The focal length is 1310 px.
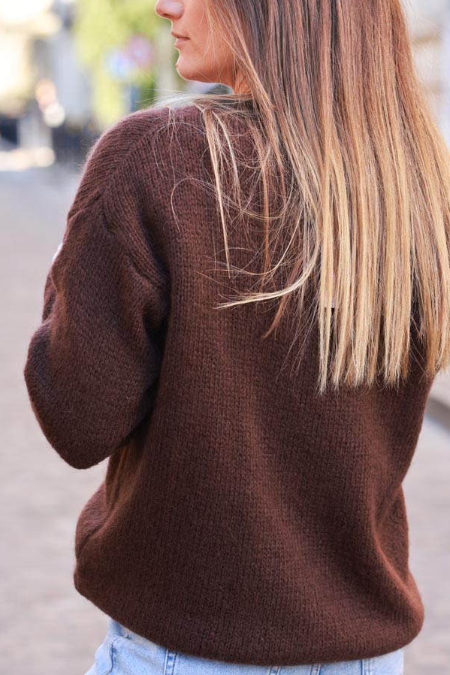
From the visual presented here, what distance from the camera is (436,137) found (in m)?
1.51

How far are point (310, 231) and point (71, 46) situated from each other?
50.6 m

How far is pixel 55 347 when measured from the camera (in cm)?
140

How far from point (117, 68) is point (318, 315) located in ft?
78.6

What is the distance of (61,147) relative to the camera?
2898 cm

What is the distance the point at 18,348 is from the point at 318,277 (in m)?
7.46

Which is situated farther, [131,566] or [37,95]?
[37,95]

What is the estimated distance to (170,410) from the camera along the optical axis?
140 cm

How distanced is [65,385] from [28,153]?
37987 mm

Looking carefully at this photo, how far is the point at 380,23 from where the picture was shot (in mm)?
1487

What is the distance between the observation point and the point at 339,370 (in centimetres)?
141

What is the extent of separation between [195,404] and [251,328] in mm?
101

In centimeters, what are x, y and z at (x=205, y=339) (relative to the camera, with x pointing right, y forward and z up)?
(-2, 138, 0)

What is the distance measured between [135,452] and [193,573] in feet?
0.51

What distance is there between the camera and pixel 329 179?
139 cm

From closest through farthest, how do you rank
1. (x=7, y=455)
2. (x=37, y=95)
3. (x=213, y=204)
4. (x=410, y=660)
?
(x=213, y=204)
(x=410, y=660)
(x=7, y=455)
(x=37, y=95)

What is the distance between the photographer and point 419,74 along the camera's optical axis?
163 cm

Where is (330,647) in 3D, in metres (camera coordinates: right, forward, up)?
(0.12, 1.47, -0.35)

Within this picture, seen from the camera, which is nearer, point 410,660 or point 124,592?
point 124,592

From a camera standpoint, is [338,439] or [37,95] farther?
[37,95]

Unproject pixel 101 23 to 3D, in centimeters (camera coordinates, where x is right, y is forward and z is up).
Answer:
(-272, 2898, 692)

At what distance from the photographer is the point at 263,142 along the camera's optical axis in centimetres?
140

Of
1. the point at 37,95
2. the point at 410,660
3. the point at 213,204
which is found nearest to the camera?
the point at 213,204
